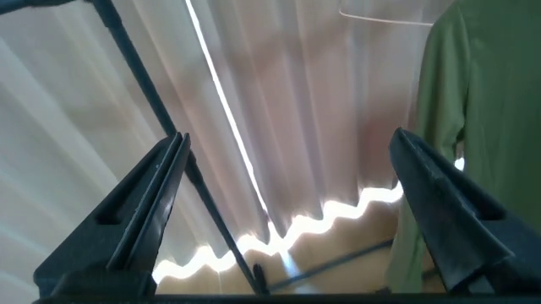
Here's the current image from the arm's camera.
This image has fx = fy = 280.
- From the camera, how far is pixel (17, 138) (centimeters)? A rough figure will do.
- 76 centimeters.
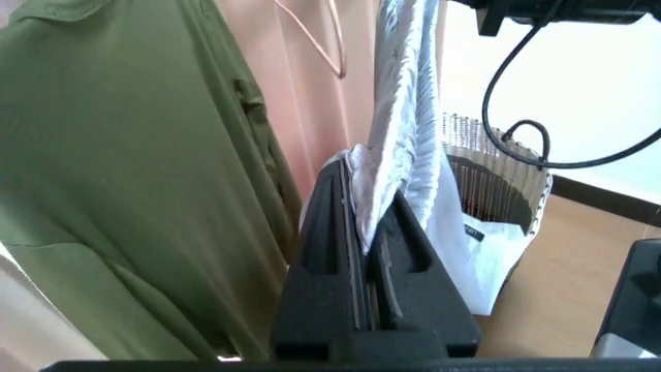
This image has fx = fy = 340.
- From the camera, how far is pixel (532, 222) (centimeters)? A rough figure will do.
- 95 centimeters.
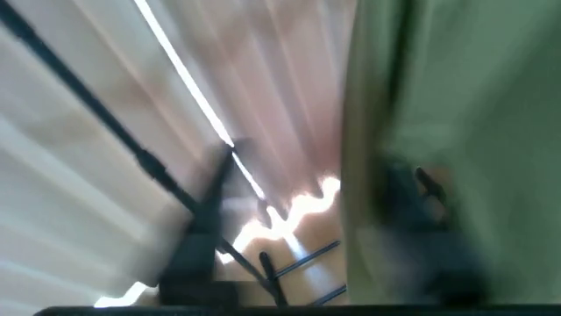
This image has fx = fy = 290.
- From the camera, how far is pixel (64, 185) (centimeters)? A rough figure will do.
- 85 centimeters.
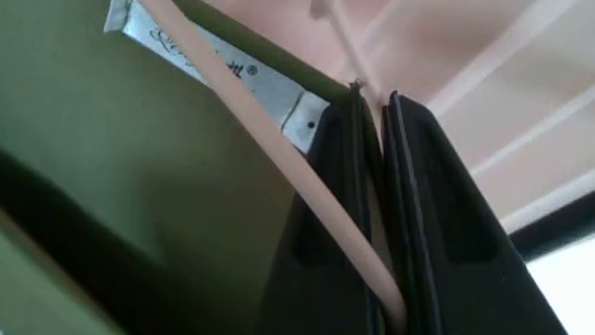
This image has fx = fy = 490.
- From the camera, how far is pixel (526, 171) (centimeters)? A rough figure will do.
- 72 centimeters.
